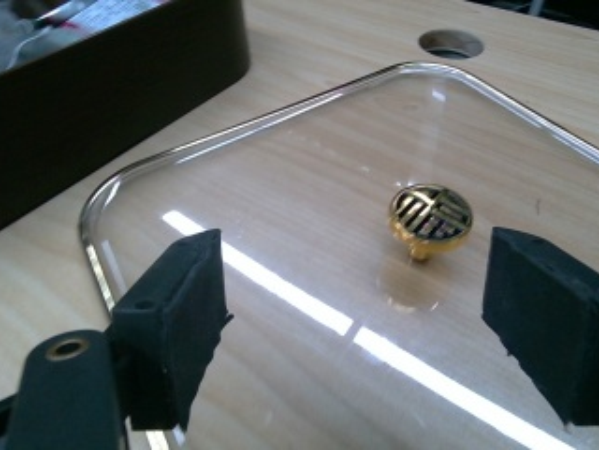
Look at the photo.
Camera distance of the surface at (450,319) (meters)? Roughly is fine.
0.16 meters
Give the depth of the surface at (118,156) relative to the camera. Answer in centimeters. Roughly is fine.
24 centimeters
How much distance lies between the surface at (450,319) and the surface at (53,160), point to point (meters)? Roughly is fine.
0.20 meters
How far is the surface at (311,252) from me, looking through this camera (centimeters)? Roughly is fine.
18 centimeters
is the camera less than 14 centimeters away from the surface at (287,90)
no
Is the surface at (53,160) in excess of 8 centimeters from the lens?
yes
